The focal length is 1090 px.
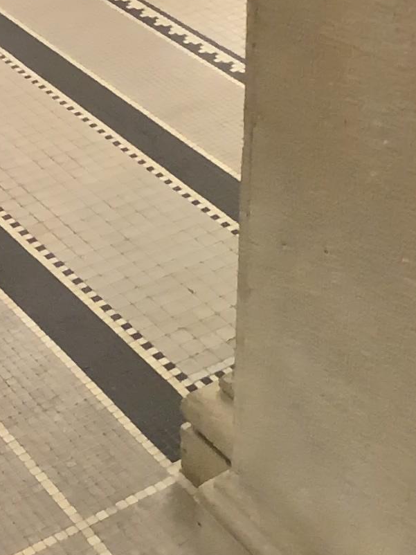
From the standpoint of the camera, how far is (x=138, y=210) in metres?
2.69

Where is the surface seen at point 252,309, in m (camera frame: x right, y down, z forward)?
(0.06, 0.04, 1.38)

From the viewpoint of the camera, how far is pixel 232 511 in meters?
1.58

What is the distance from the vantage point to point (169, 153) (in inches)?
115

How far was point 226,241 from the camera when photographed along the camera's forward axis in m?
2.61

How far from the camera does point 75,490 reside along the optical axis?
1915 mm

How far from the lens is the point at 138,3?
3773mm

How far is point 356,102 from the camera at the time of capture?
1.08m

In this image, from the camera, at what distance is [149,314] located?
2.33m

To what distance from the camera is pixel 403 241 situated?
3.59ft
